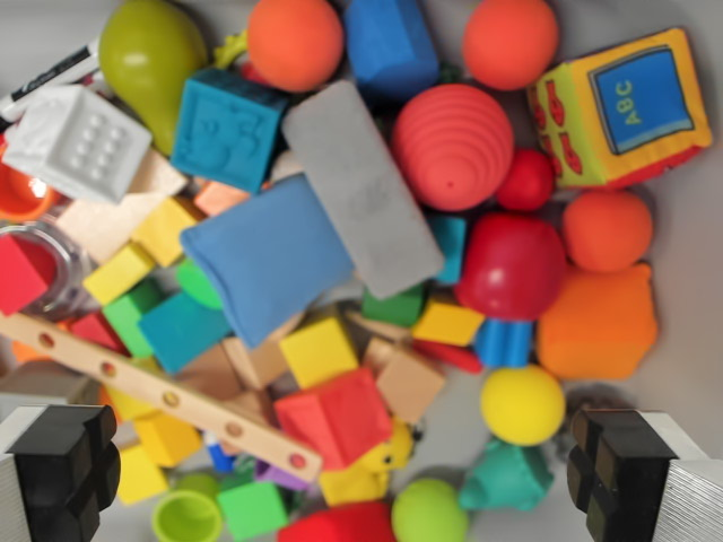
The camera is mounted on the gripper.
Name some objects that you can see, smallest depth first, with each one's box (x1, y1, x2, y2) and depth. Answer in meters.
- orange ball: [249, 0, 345, 93], 0.339 m
- red ridged ball: [392, 85, 514, 211], 0.343 m
- green pear toy: [99, 0, 208, 155], 0.346 m
- teal rubber block: [172, 68, 289, 193], 0.346 m
- gray rectangular block: [282, 81, 444, 298], 0.347 m
- white dotted cube: [3, 85, 151, 203], 0.347 m
- orange ball: [463, 0, 559, 90], 0.348 m
- teal rubber block: [181, 175, 354, 348], 0.358 m
- teal rubber block: [428, 216, 467, 286], 0.375 m
- orange ball: [563, 191, 653, 272], 0.379 m
- red cube: [275, 368, 392, 470], 0.394 m
- wooden strip with holes: [0, 314, 322, 481], 0.398 m
- teal rubber block: [103, 279, 164, 358], 0.406 m
- teal rubber block: [139, 291, 230, 374], 0.408 m
- yellow ball: [481, 366, 565, 446], 0.409 m
- red cube: [69, 312, 130, 356], 0.418 m
- teal rubber block: [459, 439, 554, 510], 0.425 m
- teal rubber block: [217, 479, 289, 541], 0.445 m

